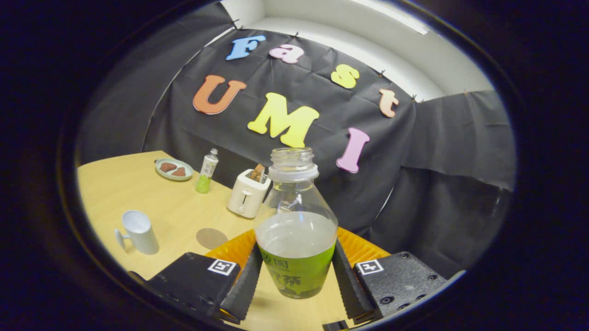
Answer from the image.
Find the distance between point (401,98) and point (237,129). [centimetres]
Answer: Somewhere around 128.3 centimetres.
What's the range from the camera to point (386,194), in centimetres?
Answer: Its depth is about 92.1 centimetres.
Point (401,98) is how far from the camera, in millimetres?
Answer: I'd say 871 millimetres.
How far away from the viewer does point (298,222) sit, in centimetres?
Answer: Estimated at 9.7 centimetres.
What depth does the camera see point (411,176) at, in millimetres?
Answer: Somewhere near 801 millimetres.
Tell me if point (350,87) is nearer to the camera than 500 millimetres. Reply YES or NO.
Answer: NO
